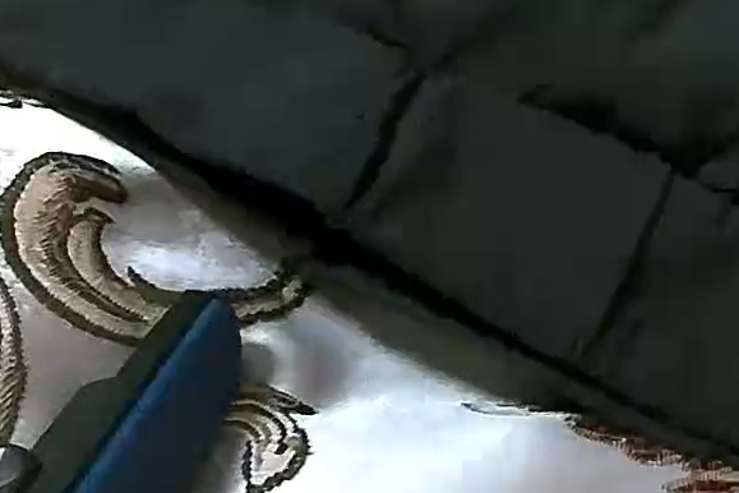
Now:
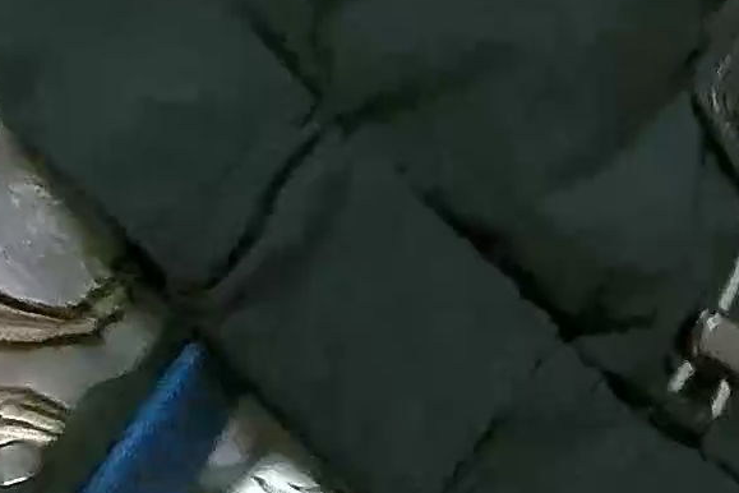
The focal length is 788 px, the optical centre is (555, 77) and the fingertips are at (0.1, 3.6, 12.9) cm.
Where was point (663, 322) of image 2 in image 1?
out of view
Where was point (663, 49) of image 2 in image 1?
out of view
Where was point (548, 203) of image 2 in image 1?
[625, 65]
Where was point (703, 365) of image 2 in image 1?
out of view
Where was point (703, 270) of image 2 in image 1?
out of view
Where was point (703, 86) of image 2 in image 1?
out of view
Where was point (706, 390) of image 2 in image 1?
out of view
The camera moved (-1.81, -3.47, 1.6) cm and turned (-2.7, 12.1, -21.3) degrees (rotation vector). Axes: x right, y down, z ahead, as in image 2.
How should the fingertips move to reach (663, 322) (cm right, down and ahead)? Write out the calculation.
In image 1: out of view, so can't triangulate
Estimated depth: about 14.0 cm
Right of the camera: about 2.0 cm
Down from the camera: about 4.5 cm
From the fingertips = (right, down, depth) - fingertips = (2.0, 4.5, 14.0) - (0.1, 3.6, 12.9) = (1.9, 0.9, 1.1) cm
Is that point where the fingertips would close? maybe
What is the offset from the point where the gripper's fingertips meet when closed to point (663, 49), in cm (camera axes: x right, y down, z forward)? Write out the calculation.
In image 1: out of view, so can't triangulate
Estimated depth: about 16.6 cm
Right of the camera = (x - centre x) * depth / focal length = (663 - 555) * 16.6 / 788 = 2.3 cm
Down from the camera = (y - centre y) * depth / focal length = (49 - 77) * 16.6 / 788 = -0.6 cm
From the fingertips = (right, down, depth) - fingertips = (2.3, -0.6, 16.6) - (0.1, 3.6, 12.9) = (2.2, -4.2, 3.7) cm
Is that point where the fingertips would close? no
